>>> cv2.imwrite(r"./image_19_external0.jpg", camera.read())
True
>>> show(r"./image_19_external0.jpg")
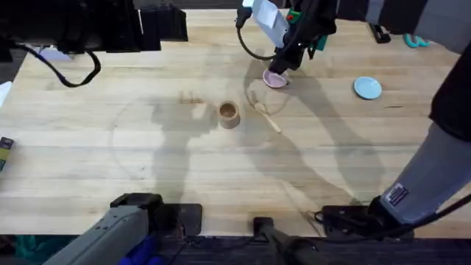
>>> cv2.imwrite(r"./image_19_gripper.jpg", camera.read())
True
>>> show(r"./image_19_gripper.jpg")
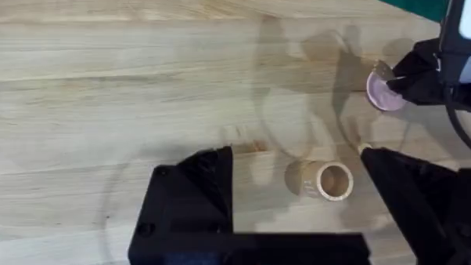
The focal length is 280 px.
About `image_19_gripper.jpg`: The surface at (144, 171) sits 0.431 metres from the camera.
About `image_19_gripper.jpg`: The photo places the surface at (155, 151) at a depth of 0.438 metres.
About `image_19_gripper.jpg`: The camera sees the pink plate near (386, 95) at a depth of 0.502 metres.
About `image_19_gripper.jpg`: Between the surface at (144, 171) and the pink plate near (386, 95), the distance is 0.427 metres.
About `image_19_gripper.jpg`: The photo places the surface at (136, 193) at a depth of 0.425 metres.
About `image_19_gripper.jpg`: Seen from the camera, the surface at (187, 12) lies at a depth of 0.477 metres.
